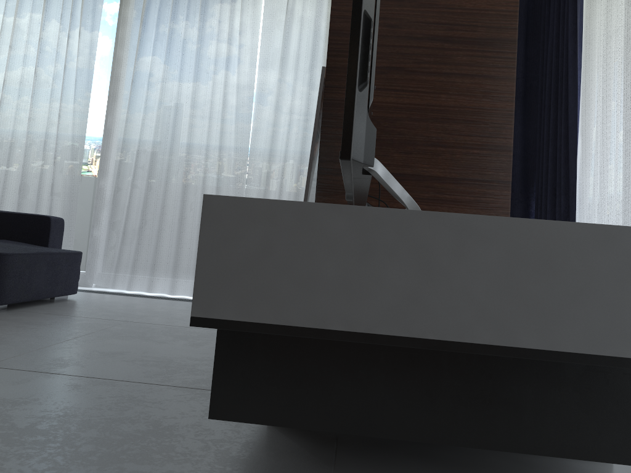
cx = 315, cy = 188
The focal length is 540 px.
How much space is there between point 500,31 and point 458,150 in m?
0.54

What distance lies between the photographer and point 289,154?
13.2 feet

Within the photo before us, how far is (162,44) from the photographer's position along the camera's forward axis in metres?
4.23

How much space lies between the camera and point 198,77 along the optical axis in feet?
13.4

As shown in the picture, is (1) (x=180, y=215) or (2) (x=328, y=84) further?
(1) (x=180, y=215)

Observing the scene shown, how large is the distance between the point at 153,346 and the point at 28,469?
3.86 ft

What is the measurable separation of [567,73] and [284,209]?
3.10 meters

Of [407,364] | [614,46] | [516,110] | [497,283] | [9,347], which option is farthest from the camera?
[516,110]

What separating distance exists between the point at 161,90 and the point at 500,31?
8.70 ft

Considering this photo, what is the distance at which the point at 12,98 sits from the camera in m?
4.30

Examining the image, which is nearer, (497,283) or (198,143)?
(497,283)

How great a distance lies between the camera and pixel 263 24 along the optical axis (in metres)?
4.15

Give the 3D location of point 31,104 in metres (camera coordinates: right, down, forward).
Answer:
(-2.20, -0.65, 4.22)

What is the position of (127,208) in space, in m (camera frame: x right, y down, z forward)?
(-1.40, 0.15, 4.05)

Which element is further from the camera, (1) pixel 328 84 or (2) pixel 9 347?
(1) pixel 328 84

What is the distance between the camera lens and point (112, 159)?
4131mm

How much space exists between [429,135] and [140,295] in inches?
99.4

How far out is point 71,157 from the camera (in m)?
4.19

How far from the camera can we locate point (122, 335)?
7.55 ft

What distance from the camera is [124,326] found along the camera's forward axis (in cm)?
255

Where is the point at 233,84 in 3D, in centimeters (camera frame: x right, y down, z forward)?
(-62, -78, 413)

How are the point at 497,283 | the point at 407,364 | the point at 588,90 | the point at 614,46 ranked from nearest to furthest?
the point at 497,283 → the point at 407,364 → the point at 614,46 → the point at 588,90

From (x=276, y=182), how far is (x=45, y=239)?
1576 mm
